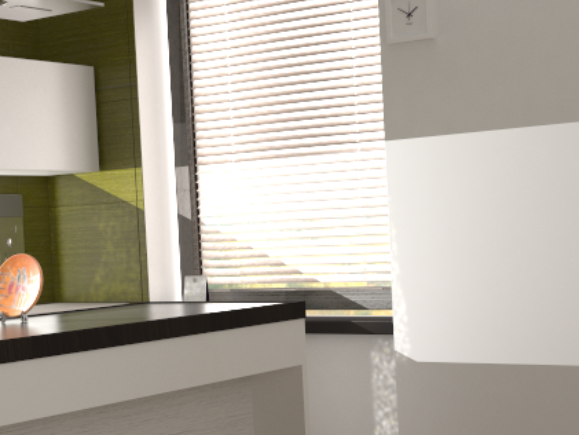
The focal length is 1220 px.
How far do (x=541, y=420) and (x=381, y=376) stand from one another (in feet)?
2.30

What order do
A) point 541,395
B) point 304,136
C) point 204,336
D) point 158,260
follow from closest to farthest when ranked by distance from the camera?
point 204,336 → point 541,395 → point 304,136 → point 158,260

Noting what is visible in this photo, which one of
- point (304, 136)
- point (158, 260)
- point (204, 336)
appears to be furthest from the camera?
point (158, 260)

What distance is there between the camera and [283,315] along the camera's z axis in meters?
3.68

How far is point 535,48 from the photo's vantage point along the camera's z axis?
12.6 feet

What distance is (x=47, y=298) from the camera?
210 inches

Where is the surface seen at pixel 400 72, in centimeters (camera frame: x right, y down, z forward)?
(38, -49, 414)

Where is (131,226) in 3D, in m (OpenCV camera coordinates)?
(-0.64, 0.04, 5.08)

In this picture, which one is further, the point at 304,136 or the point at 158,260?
the point at 158,260

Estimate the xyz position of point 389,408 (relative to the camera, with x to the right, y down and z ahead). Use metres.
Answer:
(0.36, 0.68, 4.33)

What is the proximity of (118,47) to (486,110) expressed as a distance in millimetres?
1790

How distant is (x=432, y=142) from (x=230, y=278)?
1307 mm

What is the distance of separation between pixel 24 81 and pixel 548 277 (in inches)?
88.1

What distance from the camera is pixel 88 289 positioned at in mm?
5244

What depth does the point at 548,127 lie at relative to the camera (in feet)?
12.5

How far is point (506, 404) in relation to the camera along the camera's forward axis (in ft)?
12.9

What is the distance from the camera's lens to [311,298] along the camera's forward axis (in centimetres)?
473

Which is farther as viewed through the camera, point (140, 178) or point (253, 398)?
point (140, 178)

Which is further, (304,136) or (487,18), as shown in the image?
(304,136)

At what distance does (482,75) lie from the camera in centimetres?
395

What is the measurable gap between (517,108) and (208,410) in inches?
53.6

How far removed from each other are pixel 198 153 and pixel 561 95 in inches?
71.6

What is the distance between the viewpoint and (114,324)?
10.7 ft
